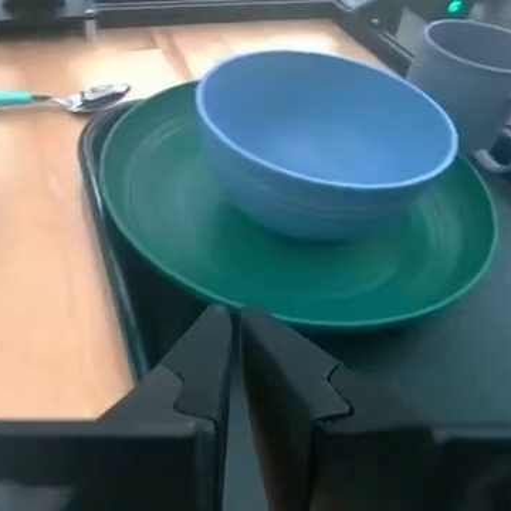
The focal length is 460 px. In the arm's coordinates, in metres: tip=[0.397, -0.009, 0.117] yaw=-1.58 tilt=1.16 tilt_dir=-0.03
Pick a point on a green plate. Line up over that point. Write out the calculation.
Green plate: pixel (311, 263)
Where the gripper would land: (205, 506)
Offset right in the image ≈ 0.068 m
Offset up in the image ≈ 0.138 m
Image right, in the arm's axes = (cos(yaw), sin(yaw)) = (cos(-1.58), sin(-1.58)) = (-0.009, -1.000)
Image up, in the arm's axes = (-sin(yaw), cos(yaw)) = (1.000, -0.009)
Move = offset right × image right + offset up × image up = 0.068 × (-0.009, -1.000) + 0.138 × (1.000, -0.009) = (0.137, -0.069) m
Goal = tip + move = (0.397, -0.009) + (0.137, -0.069) = (0.534, -0.078) m
Length of the move = √(0.137² + (-0.069)²) = 0.153 m
Lined up before the move (within 0.02 m)? 0.153 ≥ 0.02, so no
